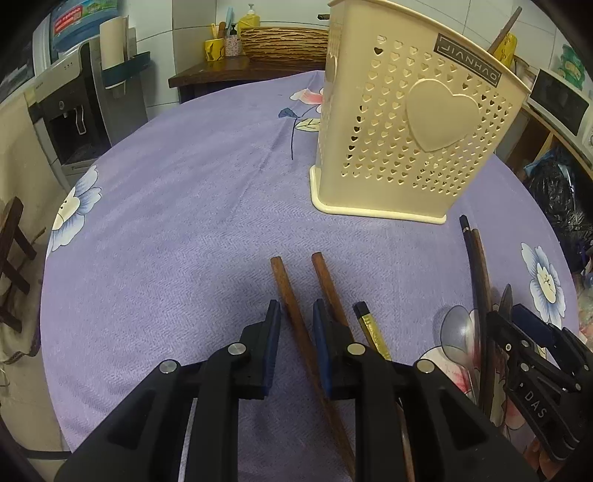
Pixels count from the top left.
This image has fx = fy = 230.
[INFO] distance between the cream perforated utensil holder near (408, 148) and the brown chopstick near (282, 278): 11.6 centimetres.
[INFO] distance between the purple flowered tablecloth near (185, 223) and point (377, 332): 15.2 centimetres.
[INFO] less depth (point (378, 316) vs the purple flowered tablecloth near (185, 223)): Point (378, 316).
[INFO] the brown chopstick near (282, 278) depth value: 13.8 centimetres.
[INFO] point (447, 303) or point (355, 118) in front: Point (355, 118).
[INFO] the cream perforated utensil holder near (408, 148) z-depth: 12.4 centimetres.
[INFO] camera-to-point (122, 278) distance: 12.6 centimetres.
